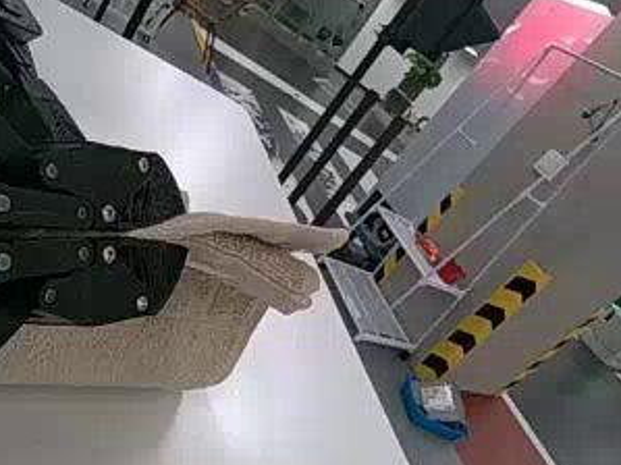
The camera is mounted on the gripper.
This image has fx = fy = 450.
[request] What's the camera's distance to the spot at pixel (418, 293)?
[reply] Approx. 234 centimeters.
[request] Depth of the spot at pixel (588, 210) from the viewer?
[reply] Approx. 183 centimeters.
[request] How far does the camera sit from the spot at pixel (538, 42)?
[reply] Approx. 234 centimeters.
[request] Find the depth of the spot at pixel (514, 418).
[reply] Approx. 259 centimeters.
[request] Can you tell how far the spot at pixel (291, 11) is from the camera?
[reply] Approx. 994 centimeters.
[request] Need the farther of the spot at pixel (275, 366) and the spot at pixel (590, 407) from the camera.
[reply] The spot at pixel (590, 407).
